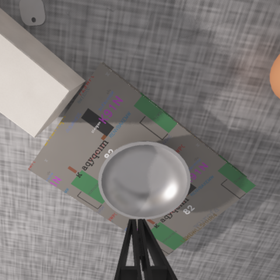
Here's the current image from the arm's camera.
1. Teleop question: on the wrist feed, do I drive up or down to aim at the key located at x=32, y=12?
up
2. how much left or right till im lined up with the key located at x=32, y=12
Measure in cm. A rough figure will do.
8 cm left
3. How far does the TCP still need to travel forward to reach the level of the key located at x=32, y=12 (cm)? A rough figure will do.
12 cm
